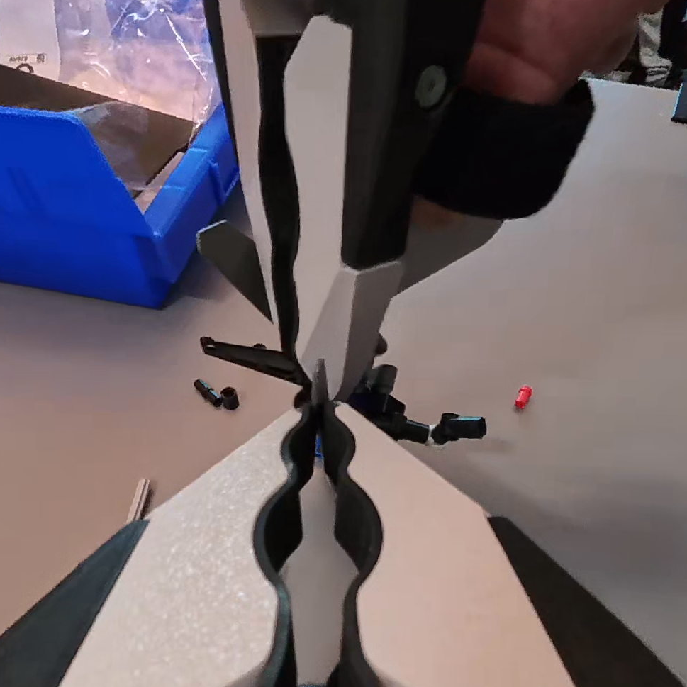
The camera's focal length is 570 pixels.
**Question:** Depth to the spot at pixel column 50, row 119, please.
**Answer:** Estimated at 22.0 cm.

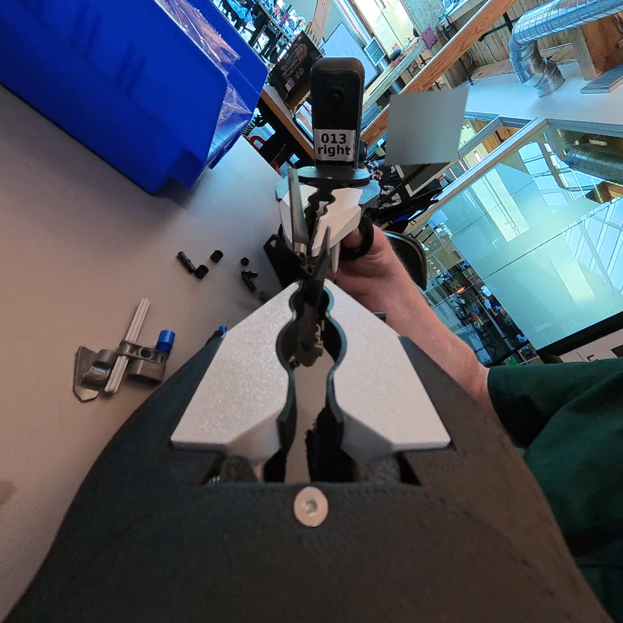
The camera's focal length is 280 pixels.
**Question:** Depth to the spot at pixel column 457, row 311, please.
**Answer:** Estimated at 420.3 cm.

